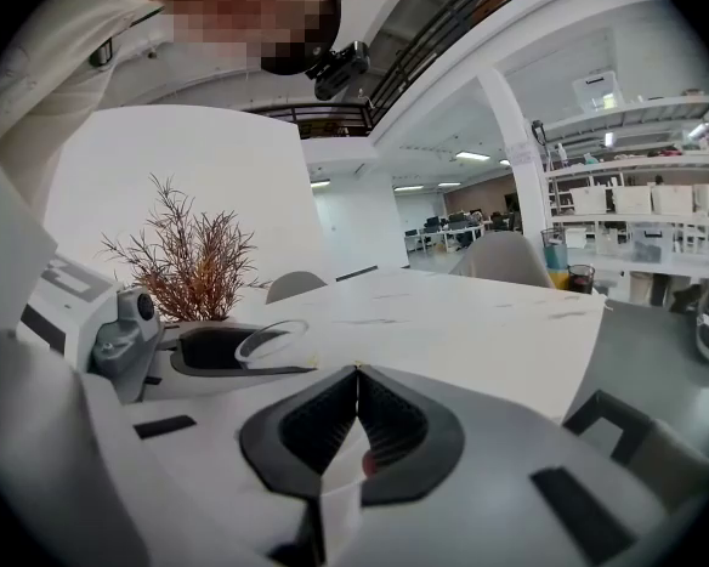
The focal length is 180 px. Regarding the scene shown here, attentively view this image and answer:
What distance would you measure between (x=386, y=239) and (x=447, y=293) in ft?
14.970

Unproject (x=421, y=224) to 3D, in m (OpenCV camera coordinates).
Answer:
(2.055, -1.809, 5.257)

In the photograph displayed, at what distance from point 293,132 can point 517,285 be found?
6.153ft

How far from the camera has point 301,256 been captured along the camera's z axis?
1.379 meters

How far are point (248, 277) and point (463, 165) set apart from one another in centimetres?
572.3

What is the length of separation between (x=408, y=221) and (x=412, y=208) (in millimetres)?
448

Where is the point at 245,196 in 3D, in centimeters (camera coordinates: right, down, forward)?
(-79.2, -63.5, 114.5)

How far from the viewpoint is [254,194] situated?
1.175 m

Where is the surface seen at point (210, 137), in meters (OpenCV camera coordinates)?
(-1.111, -1.120, 0.961)

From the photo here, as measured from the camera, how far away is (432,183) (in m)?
4.615

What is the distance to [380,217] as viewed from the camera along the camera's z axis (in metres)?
4.594

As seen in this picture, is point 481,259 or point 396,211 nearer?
point 481,259

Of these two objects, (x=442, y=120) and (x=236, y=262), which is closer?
(x=236, y=262)

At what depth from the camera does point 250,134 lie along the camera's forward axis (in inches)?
43.92

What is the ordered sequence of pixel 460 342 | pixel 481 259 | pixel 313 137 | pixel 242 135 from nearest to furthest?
pixel 460 342, pixel 481 259, pixel 242 135, pixel 313 137

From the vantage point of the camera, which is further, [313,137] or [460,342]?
[313,137]

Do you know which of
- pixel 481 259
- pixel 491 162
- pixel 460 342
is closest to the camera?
pixel 460 342

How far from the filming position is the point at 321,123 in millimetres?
2888

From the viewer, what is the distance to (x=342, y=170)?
3.707 m

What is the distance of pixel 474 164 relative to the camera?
13.083ft

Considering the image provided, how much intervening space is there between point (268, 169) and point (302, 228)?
1.823ft

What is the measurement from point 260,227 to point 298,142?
2.803 feet

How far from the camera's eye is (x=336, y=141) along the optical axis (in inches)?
109.80
